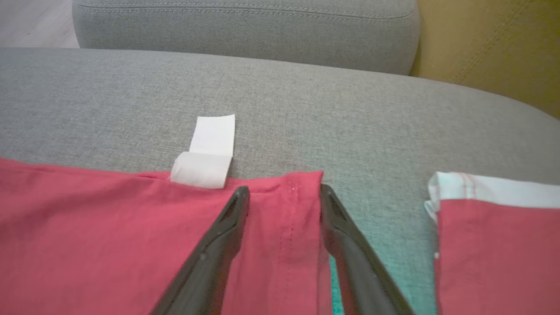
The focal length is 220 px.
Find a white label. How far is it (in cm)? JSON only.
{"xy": [210, 152], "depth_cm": 12.7}
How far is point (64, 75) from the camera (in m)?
0.163
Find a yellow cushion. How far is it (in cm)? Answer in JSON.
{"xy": [494, 43], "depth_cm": 24.2}
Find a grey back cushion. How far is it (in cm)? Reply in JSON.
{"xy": [245, 26], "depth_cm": 29.0}
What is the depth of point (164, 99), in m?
0.151
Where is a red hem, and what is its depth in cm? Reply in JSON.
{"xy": [288, 218], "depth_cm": 10.4}
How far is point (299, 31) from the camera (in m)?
0.292
